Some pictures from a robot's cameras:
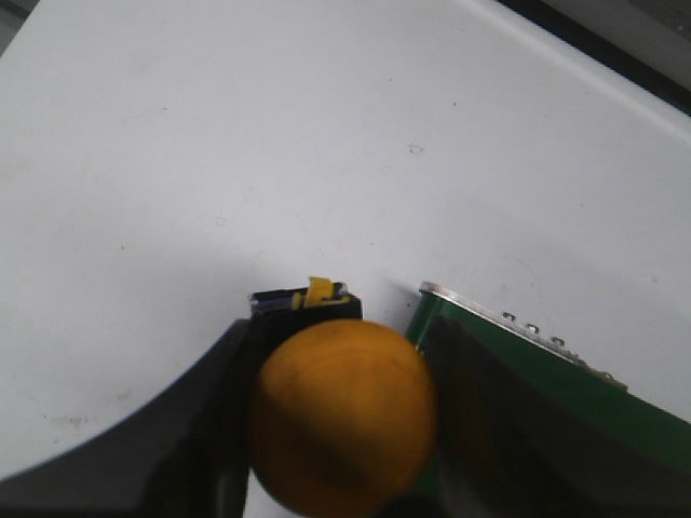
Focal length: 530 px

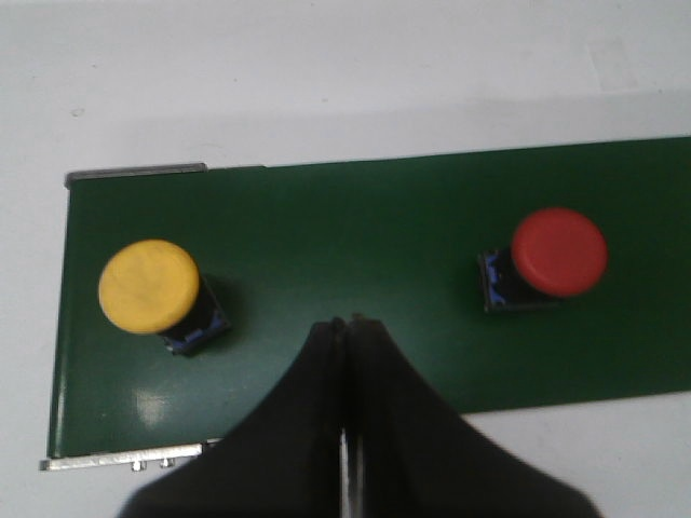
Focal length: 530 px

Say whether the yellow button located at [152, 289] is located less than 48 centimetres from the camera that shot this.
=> yes
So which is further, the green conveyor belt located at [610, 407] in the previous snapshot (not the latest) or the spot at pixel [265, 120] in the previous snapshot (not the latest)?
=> the spot at pixel [265, 120] in the previous snapshot (not the latest)
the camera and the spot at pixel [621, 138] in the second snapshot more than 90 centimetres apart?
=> no
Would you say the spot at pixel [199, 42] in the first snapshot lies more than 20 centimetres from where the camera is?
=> yes
